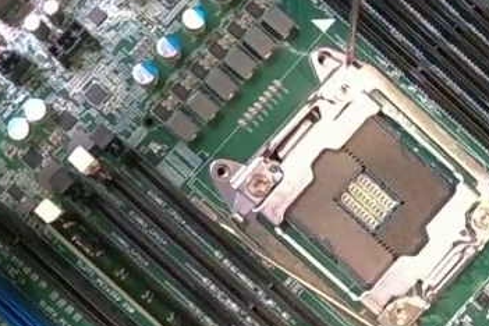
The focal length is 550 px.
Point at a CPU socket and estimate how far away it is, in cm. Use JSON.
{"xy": [362, 184], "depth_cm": 20.5}
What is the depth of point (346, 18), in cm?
20.4
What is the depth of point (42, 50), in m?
0.206
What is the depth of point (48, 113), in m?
0.200
